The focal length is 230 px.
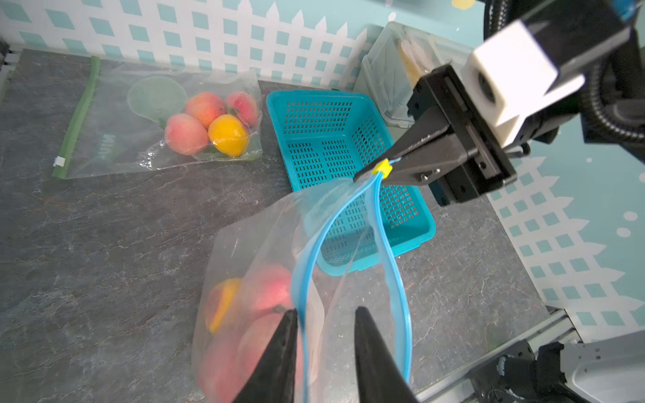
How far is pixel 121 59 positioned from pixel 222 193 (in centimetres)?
38.8

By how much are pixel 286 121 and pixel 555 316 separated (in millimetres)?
838

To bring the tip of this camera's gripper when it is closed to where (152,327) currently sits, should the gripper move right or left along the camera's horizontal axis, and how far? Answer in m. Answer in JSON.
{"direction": "left", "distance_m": 0.244}

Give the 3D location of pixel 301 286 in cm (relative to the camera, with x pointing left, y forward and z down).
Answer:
(1.1, 10.0, 3.8)

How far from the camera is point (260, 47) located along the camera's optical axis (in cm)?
56.7

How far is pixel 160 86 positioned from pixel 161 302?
0.407 meters

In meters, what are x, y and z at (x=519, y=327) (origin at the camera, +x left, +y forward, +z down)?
(-0.463, 0.538, 0.297)

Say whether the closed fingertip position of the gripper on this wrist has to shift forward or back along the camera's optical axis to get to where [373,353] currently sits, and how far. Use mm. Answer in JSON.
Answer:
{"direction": "back", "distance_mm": 25}

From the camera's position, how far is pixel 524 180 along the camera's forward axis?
0.670 meters

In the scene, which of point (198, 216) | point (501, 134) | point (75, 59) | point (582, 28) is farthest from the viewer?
point (75, 59)

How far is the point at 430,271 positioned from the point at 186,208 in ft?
1.708

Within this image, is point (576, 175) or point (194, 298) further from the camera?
point (576, 175)

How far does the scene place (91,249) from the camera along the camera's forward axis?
0.331 metres

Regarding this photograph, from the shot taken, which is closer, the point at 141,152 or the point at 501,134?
the point at 501,134

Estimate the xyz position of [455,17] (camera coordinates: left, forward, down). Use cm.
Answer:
(-37.4, 65.0, -48.1)

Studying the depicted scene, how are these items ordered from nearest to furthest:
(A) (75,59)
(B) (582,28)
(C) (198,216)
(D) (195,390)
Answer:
1. (B) (582,28)
2. (D) (195,390)
3. (C) (198,216)
4. (A) (75,59)

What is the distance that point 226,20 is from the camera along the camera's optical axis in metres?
0.499

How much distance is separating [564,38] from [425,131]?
0.274ft

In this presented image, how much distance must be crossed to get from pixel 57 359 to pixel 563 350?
0.738 metres

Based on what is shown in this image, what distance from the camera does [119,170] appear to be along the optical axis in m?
0.381

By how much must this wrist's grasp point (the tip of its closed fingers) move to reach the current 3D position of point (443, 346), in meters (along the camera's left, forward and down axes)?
(-0.236, 0.357, 0.234)

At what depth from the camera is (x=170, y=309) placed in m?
0.333

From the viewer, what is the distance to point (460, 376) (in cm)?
44.1

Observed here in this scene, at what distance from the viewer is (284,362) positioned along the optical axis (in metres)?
0.068

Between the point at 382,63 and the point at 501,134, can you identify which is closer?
the point at 501,134

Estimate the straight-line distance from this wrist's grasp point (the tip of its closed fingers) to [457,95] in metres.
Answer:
0.177

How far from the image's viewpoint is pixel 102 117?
0.414m
